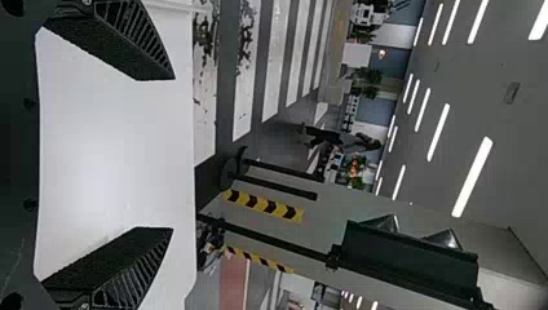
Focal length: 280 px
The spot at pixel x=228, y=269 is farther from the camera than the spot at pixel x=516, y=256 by 98 cm.
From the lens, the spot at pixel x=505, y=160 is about 303 cm away.
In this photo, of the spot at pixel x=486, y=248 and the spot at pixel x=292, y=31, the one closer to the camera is the spot at pixel x=486, y=248.
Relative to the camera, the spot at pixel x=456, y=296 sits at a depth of 149 cm.
